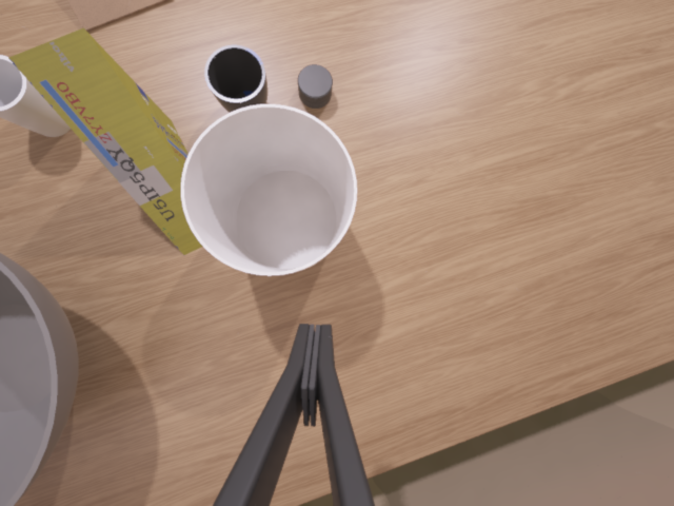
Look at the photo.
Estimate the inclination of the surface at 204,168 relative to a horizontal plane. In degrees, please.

90

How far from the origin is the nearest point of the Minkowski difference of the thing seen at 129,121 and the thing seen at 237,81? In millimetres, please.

55

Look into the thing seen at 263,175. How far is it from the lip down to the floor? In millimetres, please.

126

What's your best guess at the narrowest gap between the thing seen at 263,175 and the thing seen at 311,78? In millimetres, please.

73

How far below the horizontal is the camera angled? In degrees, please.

85

